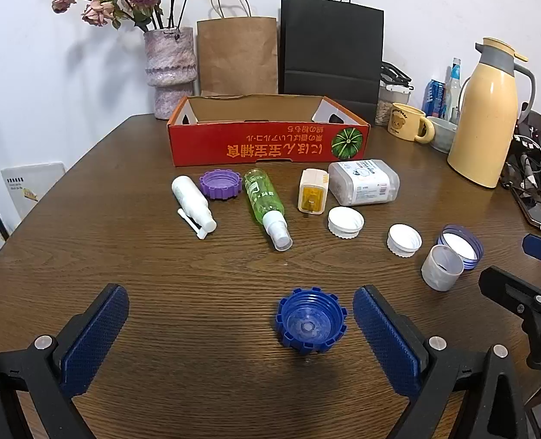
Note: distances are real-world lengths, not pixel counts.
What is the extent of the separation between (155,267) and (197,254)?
43 mm

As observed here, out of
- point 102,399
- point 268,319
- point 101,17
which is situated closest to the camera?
point 102,399

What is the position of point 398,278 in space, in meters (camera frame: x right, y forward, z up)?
(0.130, 0.241, -0.060)

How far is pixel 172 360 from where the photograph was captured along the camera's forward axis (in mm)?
165

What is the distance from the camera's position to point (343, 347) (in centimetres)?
18.4

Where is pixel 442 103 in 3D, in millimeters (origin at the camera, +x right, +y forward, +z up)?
(570, 667, 359)

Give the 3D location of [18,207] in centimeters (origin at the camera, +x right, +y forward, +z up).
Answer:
(-114.0, 80.5, 4.1)

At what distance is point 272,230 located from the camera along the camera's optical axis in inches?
10.12

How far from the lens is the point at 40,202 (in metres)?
0.298

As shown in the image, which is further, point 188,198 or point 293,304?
point 188,198

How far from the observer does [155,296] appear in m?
0.208

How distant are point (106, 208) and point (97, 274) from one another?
0.115 metres

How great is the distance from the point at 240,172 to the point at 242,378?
29.4 centimetres

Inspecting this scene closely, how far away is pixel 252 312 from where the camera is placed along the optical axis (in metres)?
0.206

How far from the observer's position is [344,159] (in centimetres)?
43.8

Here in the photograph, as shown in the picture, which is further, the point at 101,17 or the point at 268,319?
the point at 101,17

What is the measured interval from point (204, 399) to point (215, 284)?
0.104 metres

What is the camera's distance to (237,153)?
398 mm

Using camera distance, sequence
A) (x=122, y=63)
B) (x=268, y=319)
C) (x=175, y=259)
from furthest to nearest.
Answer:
1. (x=122, y=63)
2. (x=175, y=259)
3. (x=268, y=319)

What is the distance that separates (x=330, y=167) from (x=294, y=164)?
0.088m

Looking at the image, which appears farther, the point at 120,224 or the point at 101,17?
the point at 101,17

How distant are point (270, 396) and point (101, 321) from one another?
0.129m

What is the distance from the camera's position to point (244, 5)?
20.71 inches
